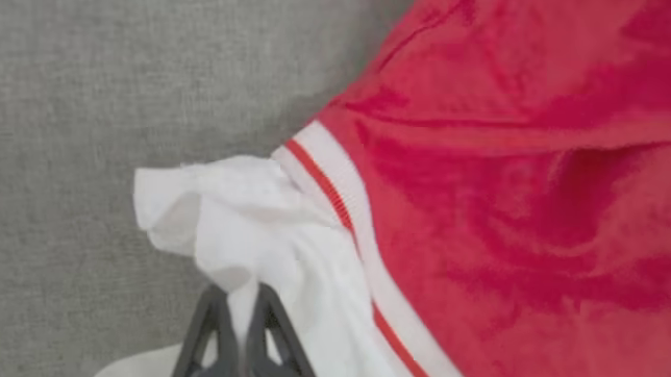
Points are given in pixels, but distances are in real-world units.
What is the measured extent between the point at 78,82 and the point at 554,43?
14.8 cm

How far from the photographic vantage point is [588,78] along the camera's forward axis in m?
0.180

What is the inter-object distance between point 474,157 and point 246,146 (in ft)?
0.236

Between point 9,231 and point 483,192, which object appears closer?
point 9,231

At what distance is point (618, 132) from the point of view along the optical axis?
0.590 feet

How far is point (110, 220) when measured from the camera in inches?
5.78

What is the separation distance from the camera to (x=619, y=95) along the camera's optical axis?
0.182 meters

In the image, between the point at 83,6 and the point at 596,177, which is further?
the point at 596,177

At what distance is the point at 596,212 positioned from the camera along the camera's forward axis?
18.4 cm

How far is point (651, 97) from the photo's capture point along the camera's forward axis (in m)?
0.185

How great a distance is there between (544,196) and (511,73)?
4.4 cm

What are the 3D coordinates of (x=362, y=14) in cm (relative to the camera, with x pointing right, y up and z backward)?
(0.8, 5.7, -17.4)

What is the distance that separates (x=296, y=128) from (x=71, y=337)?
0.313 ft

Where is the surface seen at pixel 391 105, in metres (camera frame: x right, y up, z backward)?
(0.016, 0.025, -0.161)

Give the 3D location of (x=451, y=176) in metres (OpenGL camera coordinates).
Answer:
(0.036, 0.004, -0.171)

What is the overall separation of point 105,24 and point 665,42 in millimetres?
180

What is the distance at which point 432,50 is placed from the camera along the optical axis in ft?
0.532

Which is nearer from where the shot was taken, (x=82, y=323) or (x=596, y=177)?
(x=82, y=323)

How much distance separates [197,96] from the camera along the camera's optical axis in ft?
0.515

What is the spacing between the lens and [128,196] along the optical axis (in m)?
0.149

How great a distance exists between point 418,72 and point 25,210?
0.410 feet
